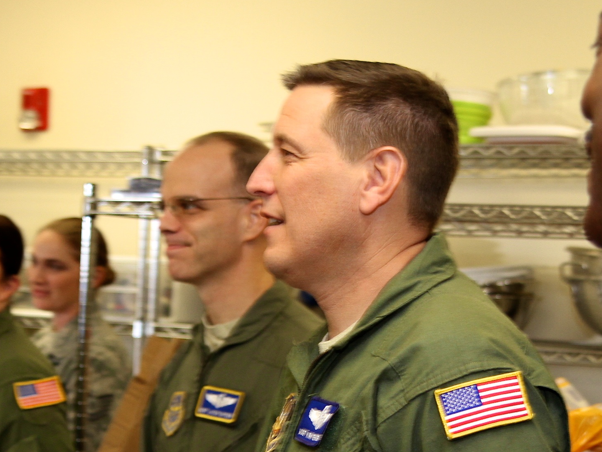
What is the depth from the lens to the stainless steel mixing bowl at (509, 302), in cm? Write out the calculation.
Opposite edges: (485, 293), (533, 293)
True size across the line of sight ≈ 15.8 cm
Size in the image = 533 - 485 = 48 px
Focal length ≈ 1040 px
Depth = focal length * true size / size in the image = 1040 * 15.8 / 48 = 342.3 cm
